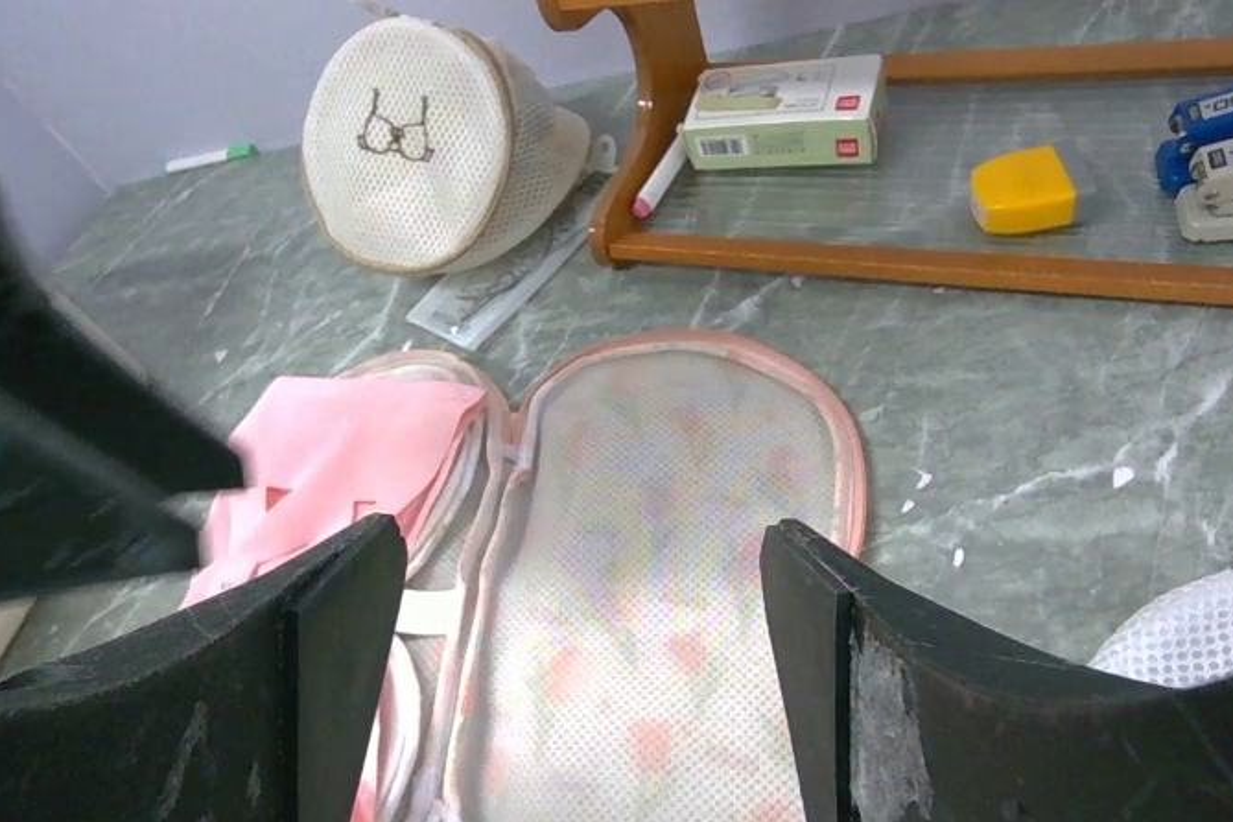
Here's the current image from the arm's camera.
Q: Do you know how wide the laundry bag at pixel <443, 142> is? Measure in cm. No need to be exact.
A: 17 cm, roughly.
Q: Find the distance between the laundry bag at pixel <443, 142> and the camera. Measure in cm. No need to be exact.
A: It's about 49 cm away.
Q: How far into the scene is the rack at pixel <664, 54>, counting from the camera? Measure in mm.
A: Depth: 505 mm.
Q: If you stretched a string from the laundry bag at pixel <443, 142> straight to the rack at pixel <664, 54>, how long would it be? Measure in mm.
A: Straight line: 151 mm.
